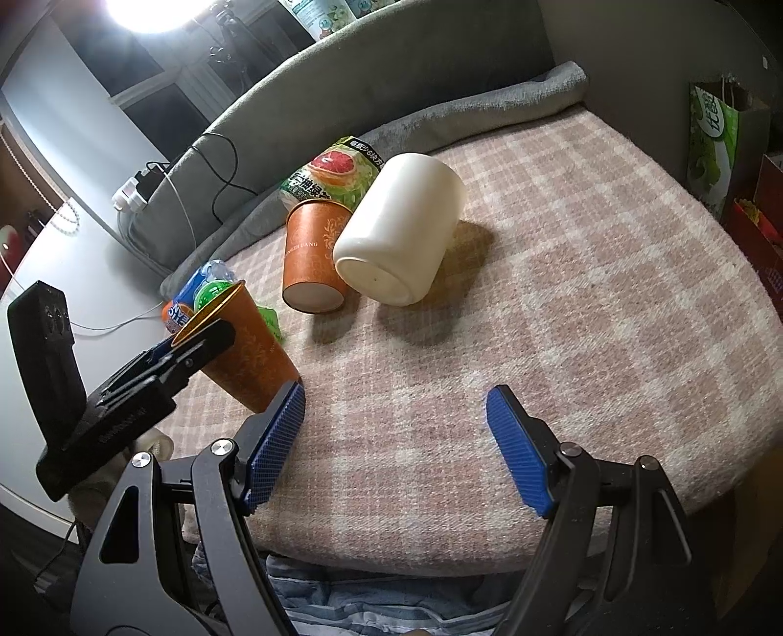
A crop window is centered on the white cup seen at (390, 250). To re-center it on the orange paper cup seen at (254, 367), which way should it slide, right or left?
left
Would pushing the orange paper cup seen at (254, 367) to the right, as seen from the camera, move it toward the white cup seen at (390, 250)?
yes
